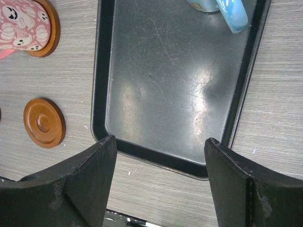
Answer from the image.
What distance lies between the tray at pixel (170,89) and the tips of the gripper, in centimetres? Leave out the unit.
18.9

